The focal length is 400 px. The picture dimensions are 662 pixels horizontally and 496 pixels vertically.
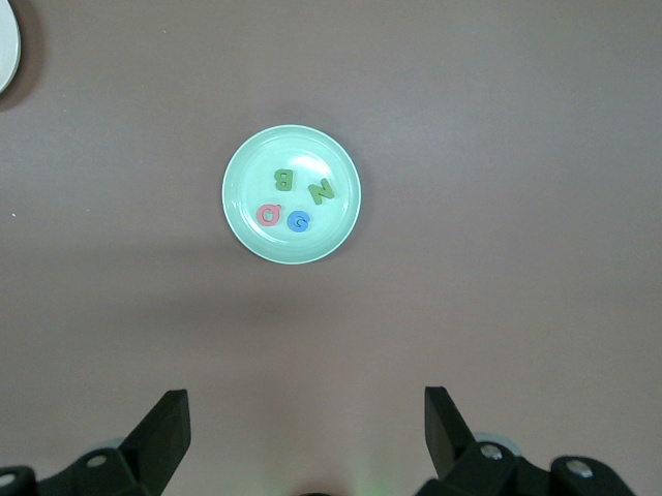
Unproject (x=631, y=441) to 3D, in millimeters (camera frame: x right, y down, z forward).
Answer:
(503, 324, 669)

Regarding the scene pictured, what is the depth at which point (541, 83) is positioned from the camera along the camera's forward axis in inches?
22.61

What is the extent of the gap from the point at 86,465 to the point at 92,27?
0.645 m

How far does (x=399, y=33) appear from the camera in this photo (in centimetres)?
56.2

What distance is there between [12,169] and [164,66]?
274mm

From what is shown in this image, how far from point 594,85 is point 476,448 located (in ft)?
2.130

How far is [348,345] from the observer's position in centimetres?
63.6

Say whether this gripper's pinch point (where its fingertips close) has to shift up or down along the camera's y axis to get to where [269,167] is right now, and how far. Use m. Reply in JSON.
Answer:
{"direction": "up", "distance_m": 0.179}

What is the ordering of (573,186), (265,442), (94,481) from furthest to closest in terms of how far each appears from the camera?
(265,442) > (573,186) > (94,481)

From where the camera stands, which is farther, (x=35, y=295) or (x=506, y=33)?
(x=35, y=295)

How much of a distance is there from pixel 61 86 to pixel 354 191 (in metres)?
0.446

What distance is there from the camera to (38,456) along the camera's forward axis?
0.660m

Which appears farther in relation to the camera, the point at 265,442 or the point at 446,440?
the point at 265,442

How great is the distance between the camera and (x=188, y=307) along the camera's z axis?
62.3cm

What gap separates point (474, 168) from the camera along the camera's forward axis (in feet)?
1.948

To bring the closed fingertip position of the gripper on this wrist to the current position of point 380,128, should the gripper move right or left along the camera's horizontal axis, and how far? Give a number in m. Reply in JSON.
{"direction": "right", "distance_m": 0.079}

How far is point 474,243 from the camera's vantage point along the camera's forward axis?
0.612 metres

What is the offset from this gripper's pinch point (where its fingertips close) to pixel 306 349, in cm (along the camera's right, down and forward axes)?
(-3.2, 10.0, 47.3)

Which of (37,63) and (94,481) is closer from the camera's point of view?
(94,481)

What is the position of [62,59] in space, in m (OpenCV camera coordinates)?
(-0.384, -0.270, 0.562)

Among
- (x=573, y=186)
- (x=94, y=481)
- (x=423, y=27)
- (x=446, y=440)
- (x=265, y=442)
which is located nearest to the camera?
(x=94, y=481)

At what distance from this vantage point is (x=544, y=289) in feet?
2.050

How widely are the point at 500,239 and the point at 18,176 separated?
2.390 ft

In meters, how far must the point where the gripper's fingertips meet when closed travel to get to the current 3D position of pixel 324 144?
0.460

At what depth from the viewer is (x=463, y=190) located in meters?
0.599

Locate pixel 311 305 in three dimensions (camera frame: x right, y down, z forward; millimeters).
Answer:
(-33, 87, 625)

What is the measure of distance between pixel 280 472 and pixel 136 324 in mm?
344
